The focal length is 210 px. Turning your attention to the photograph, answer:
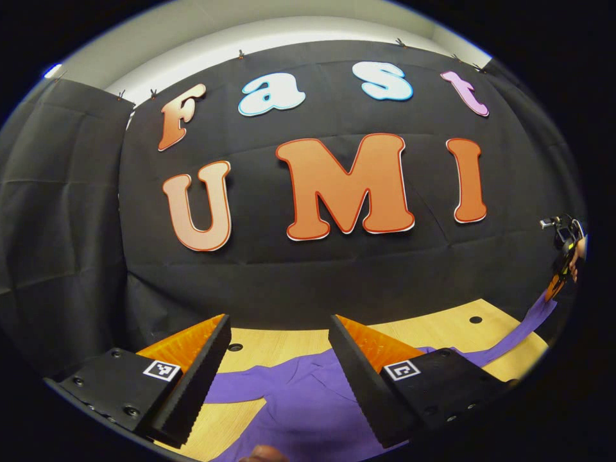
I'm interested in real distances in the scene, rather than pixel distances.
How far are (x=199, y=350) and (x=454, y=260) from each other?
0.778 meters

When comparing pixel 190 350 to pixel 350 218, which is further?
pixel 350 218

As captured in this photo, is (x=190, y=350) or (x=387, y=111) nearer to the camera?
(x=190, y=350)

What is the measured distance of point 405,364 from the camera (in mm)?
70

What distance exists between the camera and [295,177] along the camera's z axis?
1.966 feet

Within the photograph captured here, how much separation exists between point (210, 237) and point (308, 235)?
0.358 m

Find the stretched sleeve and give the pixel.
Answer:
[517,330]

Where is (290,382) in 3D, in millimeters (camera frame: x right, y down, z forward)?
(-28, 455, 405)

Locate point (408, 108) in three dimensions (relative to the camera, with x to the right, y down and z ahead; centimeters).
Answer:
(37.4, -48.3, 53.9)

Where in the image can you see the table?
[267,343]

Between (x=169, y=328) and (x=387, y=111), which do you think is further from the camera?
(x=169, y=328)

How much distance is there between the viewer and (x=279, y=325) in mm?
718

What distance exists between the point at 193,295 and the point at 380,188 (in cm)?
84.8

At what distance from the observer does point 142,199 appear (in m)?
0.709

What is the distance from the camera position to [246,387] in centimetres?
36.8

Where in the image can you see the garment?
[299,398]

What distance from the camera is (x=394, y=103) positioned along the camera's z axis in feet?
1.769

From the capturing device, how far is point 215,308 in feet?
2.404

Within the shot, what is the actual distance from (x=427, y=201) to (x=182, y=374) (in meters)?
0.697

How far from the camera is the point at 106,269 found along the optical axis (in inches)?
23.12
